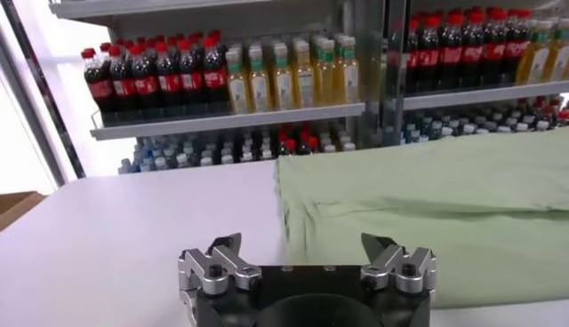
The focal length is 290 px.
| farther-by the point at x=321, y=71 vs the shirt at pixel x=427, y=209 | 608 millimeters |
| the point at x=157, y=227 z-depth | 325 millimeters |
| sensor-to-point at x=36, y=139 distance | 1597 millimeters |
| Euclidean the point at x=80, y=34–the shirt at pixel x=427, y=209 | 1669 millimeters |
| distance between the point at x=463, y=281 and the point at x=190, y=105 | 895 millimeters |
| the point at x=463, y=281 camera depth | 231 millimeters |
| camera depth of the point at x=190, y=105 | 949 millimeters |
